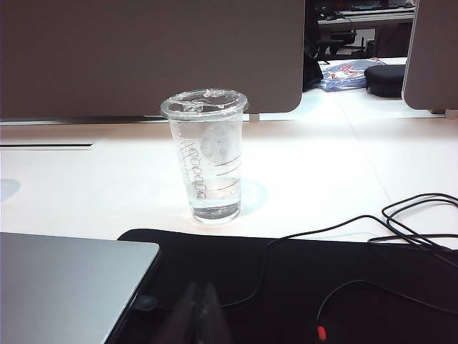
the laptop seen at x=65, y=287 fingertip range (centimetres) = 24.9
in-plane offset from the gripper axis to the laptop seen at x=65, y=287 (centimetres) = left: 14.3, down: 15.9
